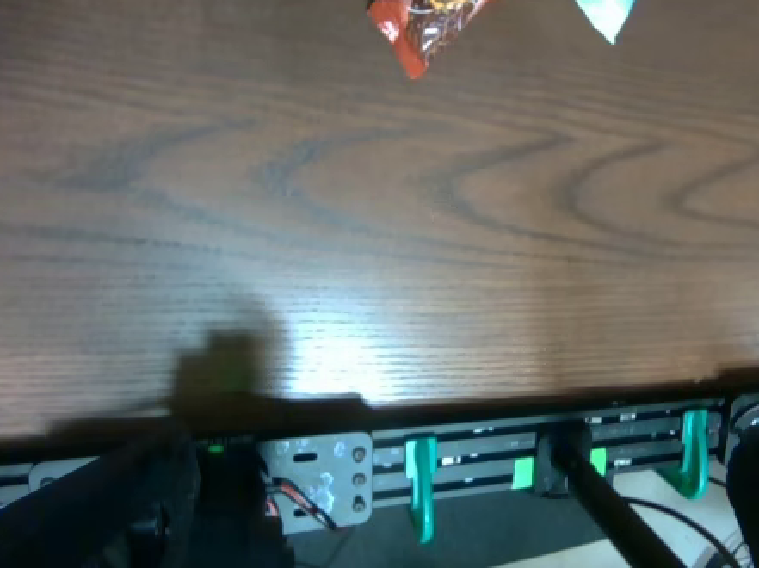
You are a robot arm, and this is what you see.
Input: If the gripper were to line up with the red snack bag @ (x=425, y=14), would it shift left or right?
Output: left
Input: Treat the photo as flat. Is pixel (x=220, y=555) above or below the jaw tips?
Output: below
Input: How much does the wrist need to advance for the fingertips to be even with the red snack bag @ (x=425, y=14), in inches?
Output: 12.2
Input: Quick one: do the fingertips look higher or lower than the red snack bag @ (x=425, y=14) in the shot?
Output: lower
